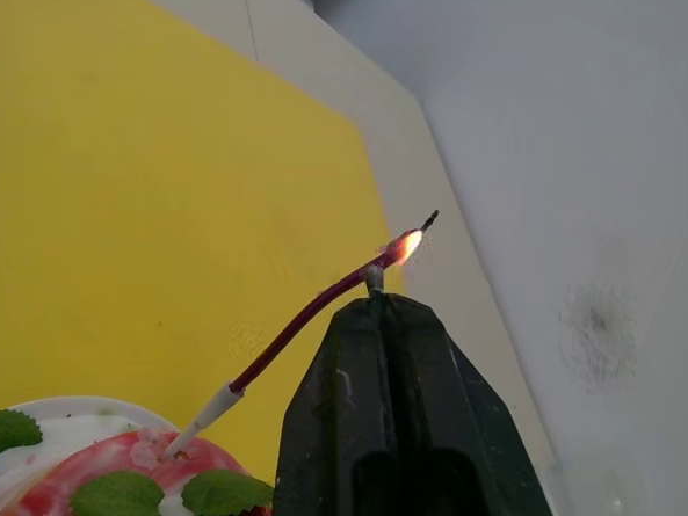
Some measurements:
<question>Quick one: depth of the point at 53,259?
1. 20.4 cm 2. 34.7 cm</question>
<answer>1. 20.4 cm</answer>
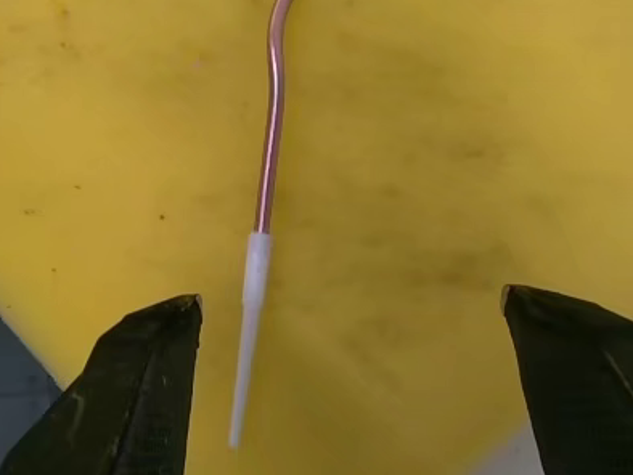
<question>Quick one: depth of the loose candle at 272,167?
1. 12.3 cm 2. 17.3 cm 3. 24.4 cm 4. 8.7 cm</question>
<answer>1. 12.3 cm</answer>
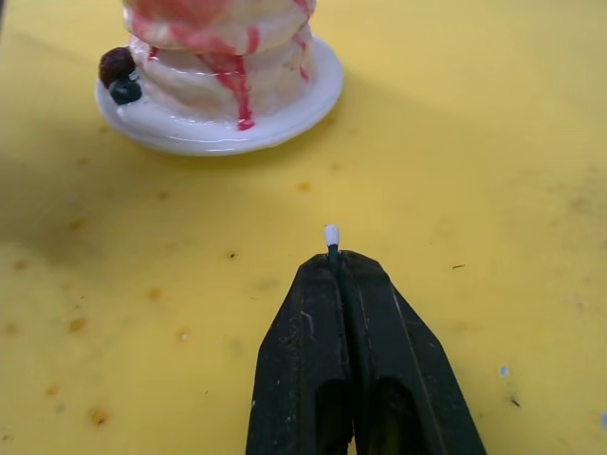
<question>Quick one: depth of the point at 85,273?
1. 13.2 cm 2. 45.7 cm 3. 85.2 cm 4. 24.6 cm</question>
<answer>1. 13.2 cm</answer>
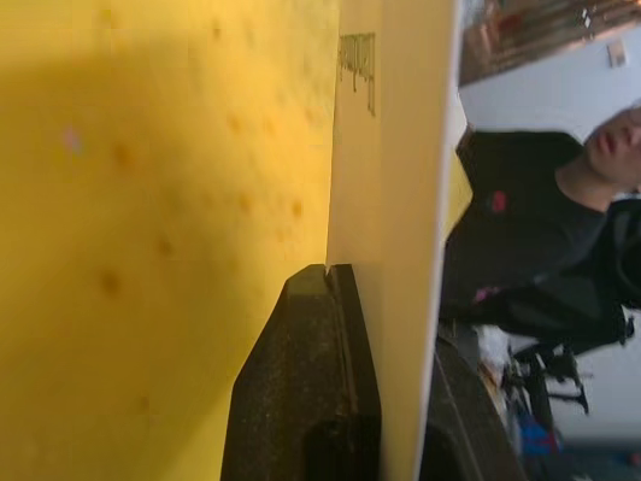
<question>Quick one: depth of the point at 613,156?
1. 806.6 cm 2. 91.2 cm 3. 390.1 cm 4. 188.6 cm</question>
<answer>2. 91.2 cm</answer>
